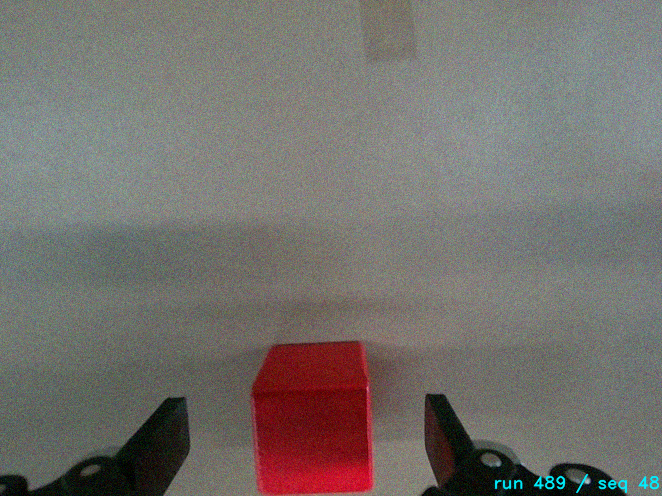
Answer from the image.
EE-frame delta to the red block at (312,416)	0.1 centimetres right, 0.3 centimetres down, 0.4 centimetres back
